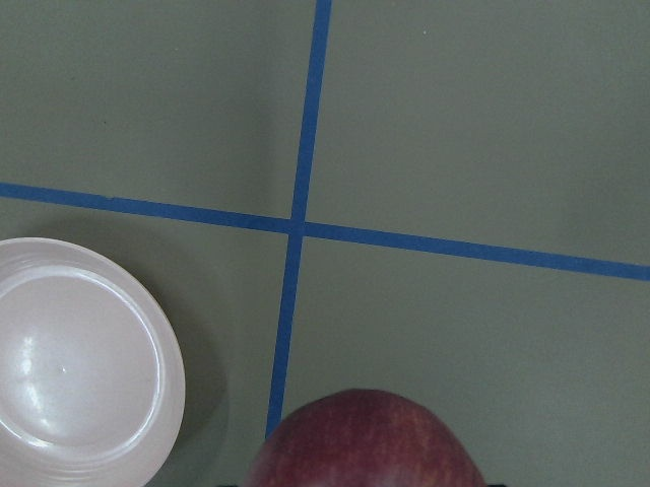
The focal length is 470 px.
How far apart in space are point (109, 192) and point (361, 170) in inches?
7.07

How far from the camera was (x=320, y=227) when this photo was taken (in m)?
0.330

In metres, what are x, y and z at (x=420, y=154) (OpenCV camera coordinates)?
(0.065, -0.061, 0.319)

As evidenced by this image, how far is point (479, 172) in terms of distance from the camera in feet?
1.042

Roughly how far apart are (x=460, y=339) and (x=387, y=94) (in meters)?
0.177

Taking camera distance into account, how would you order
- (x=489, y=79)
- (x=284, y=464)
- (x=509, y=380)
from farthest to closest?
(x=509, y=380) → (x=489, y=79) → (x=284, y=464)

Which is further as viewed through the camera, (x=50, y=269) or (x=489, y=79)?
(x=50, y=269)

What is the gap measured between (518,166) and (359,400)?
0.210 meters

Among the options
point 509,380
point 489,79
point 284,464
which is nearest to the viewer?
point 284,464

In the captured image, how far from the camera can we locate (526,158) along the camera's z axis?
1.031 feet

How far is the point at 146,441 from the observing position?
0.340 metres

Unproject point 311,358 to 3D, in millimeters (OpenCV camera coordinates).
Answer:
(-10, 82, 342)

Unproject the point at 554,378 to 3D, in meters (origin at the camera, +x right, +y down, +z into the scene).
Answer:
(0.162, 0.094, 0.332)

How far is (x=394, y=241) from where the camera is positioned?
1.077ft

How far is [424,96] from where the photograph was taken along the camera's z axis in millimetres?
314

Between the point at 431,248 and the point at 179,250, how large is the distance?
178 mm

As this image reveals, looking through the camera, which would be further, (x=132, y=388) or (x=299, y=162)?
(x=132, y=388)

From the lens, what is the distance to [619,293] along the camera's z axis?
0.321 meters

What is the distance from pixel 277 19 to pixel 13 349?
1.003 feet

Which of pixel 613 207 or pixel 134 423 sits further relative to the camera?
pixel 134 423

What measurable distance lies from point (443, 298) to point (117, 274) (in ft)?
0.737

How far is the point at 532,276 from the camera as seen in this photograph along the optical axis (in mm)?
324

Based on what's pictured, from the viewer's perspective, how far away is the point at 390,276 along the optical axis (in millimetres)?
331
